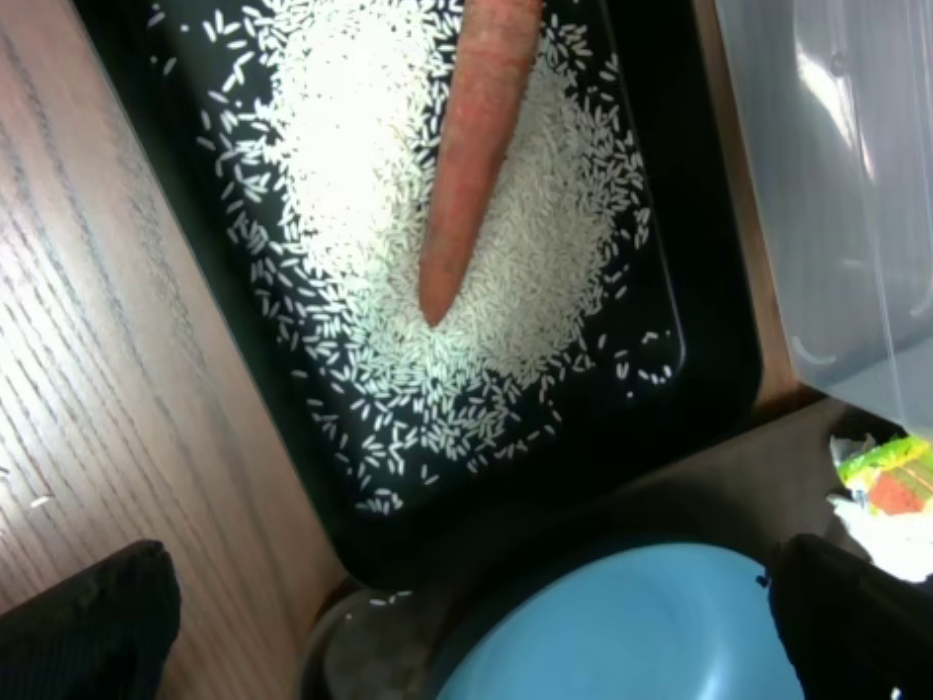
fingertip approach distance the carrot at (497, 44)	167 mm.
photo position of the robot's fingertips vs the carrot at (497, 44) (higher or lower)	Lower.
